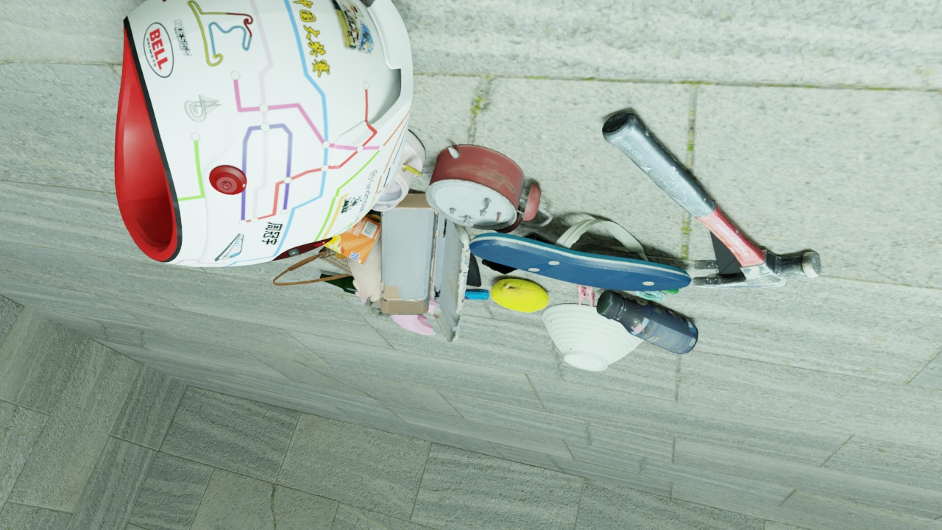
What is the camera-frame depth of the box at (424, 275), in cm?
92.5
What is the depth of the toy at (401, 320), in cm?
116.3
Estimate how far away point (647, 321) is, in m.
0.978
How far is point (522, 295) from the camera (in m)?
1.054
